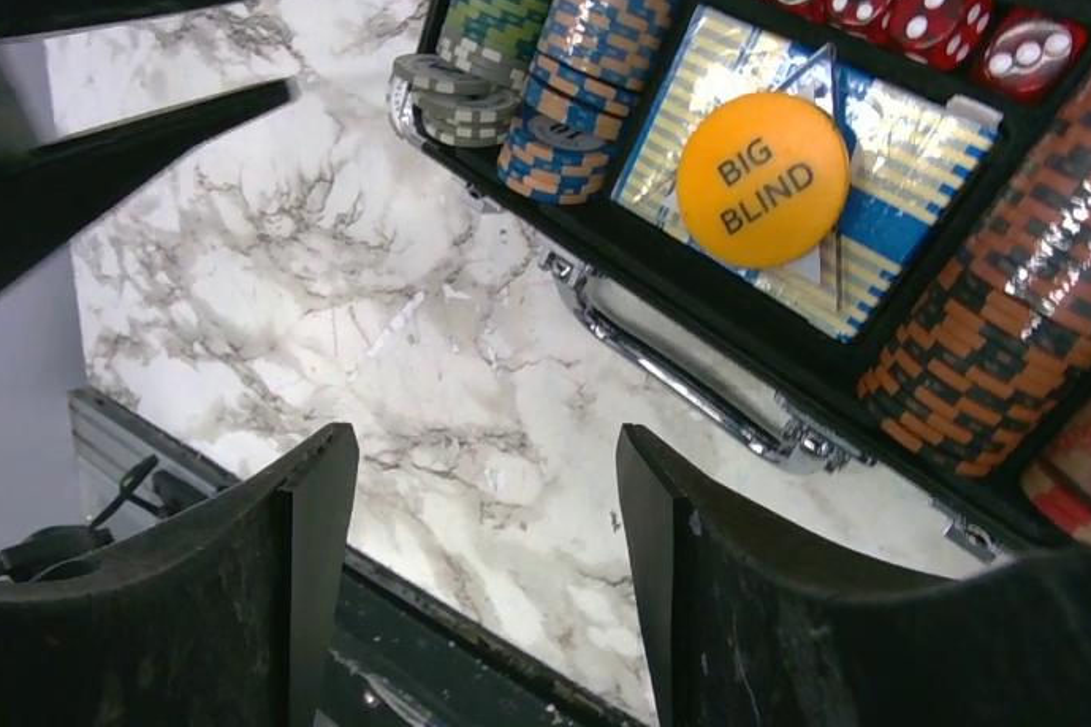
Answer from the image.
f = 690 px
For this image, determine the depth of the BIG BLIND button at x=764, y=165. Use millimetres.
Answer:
Around 191 mm.
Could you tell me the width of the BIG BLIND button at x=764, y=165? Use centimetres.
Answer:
Looks like 4.8 cm.
